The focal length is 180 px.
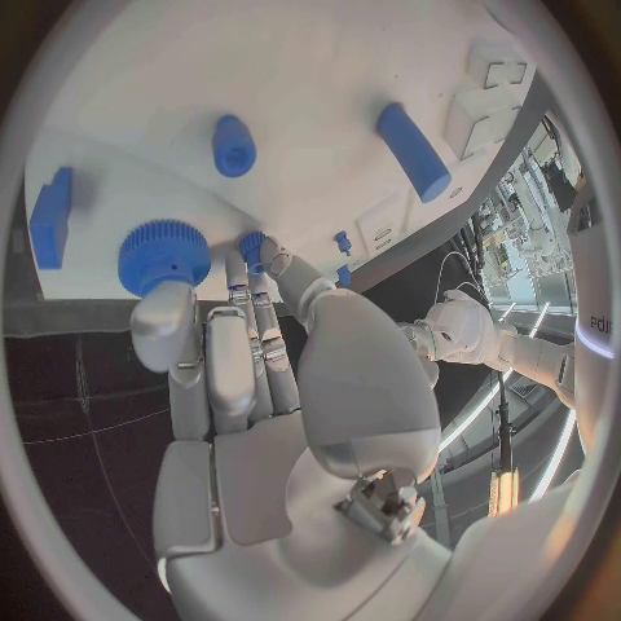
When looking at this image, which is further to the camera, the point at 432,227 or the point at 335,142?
the point at 432,227

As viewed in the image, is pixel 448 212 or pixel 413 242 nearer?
pixel 448 212

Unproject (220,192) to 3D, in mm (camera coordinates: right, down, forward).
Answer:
(-39, -44, 69)

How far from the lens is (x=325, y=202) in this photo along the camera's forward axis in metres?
0.120

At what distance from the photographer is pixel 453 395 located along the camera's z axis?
95.5cm

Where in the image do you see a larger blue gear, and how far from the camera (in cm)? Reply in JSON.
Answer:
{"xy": [161, 255], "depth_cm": 7.8}

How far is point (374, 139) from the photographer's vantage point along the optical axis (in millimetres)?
71

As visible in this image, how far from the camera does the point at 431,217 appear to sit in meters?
0.231

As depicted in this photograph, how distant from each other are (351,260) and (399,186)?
0.146 metres

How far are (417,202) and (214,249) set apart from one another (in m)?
0.215

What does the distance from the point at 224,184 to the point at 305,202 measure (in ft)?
0.190

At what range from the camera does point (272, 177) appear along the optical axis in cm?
7.7

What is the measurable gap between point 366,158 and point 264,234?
82 mm

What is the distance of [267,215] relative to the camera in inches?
3.98

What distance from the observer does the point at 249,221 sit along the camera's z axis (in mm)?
110

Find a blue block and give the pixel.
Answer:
(52, 214)

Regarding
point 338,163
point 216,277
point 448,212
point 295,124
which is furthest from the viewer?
point 448,212

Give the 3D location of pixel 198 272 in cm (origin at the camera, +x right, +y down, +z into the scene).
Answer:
(-7.5, -2.1, 10.9)

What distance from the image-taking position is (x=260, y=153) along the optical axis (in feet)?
0.200
